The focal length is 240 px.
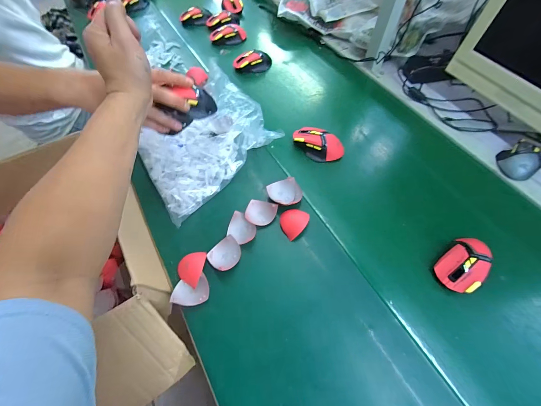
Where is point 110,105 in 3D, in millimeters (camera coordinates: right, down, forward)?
(-197, -120, 301)

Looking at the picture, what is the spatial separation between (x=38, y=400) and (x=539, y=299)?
25.58 inches

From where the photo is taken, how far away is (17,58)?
1.991ft

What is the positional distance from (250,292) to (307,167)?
0.31m

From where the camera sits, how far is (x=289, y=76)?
2.378 ft

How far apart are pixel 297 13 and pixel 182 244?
2.697ft

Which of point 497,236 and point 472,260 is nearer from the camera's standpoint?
point 472,260

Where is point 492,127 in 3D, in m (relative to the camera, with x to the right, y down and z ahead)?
(0.555, -0.188, 0.610)

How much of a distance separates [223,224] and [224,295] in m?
0.14

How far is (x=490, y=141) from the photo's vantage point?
603 millimetres

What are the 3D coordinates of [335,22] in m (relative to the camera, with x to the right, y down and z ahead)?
(0.218, -0.603, 0.817)

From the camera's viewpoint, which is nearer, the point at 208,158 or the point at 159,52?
the point at 208,158

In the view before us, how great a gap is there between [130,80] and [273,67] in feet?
1.84

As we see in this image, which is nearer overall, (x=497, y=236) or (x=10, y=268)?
(x=10, y=268)

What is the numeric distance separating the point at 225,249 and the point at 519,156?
0.67m

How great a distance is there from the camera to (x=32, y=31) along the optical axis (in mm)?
646

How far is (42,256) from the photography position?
8.61 inches

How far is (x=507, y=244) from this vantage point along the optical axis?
0.44 metres

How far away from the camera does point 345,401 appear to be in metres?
0.35

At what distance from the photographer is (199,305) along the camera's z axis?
40.4 cm

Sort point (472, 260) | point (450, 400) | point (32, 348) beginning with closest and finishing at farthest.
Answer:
point (32, 348) < point (450, 400) < point (472, 260)

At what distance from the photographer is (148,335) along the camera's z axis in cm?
36.7

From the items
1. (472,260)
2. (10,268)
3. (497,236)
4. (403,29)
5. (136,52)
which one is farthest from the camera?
(403,29)
